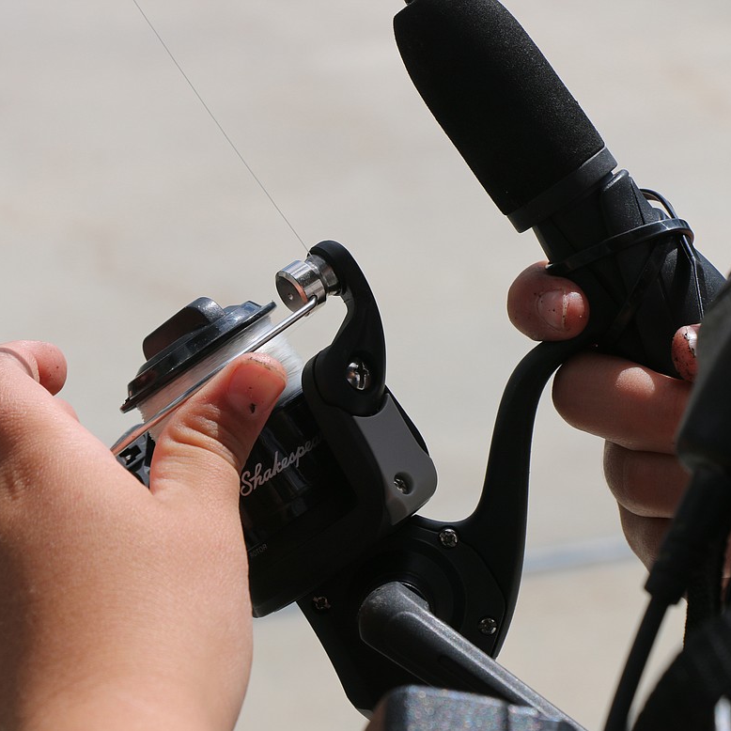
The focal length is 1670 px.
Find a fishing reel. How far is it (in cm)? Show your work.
Position in the image: (357, 492)
Edges: (205, 298), (554, 717)
Apparent size = √((554 − 205)² + (717 − 298)²) = 545 px
True size ≈ 12.0 cm
Distance from the camera = focal length × true size / apparent size = 1670 × 12.0 / 545 = 36.8 cm
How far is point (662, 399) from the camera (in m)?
0.382
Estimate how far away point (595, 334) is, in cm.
38.3
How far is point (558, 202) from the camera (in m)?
0.368
